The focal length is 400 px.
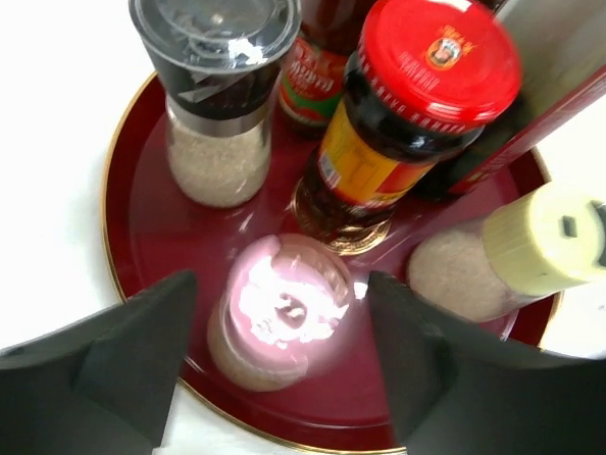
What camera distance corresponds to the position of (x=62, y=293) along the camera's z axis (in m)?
0.225

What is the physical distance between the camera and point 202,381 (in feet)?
0.693

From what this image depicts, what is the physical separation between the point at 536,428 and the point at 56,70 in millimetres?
328

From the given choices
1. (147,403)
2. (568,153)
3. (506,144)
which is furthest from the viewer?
(568,153)

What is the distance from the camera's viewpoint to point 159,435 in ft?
0.374

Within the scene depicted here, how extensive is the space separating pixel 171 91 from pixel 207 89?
0.020m

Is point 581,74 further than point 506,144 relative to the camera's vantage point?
No

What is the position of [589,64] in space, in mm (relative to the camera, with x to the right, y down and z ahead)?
(115, -65, 163)

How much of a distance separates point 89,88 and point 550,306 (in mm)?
342

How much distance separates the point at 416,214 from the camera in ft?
0.935

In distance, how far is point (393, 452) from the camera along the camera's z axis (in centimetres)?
20.7

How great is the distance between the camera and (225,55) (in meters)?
0.139

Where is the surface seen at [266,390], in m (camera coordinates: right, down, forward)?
(-0.020, 0.089, 0.214)

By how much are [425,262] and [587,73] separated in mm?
122

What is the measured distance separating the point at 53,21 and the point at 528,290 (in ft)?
1.157

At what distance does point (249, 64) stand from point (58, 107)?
19.2 centimetres

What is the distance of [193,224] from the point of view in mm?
251

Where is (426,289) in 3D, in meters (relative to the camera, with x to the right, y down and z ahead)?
(0.075, 0.037, 0.241)

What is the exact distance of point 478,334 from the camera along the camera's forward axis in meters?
0.087

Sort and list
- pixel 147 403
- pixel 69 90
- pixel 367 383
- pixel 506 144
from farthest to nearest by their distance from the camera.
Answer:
pixel 69 90 > pixel 367 383 > pixel 506 144 > pixel 147 403

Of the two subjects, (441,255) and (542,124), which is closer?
(542,124)

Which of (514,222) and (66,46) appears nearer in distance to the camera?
(514,222)

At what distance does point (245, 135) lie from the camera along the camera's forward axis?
195mm
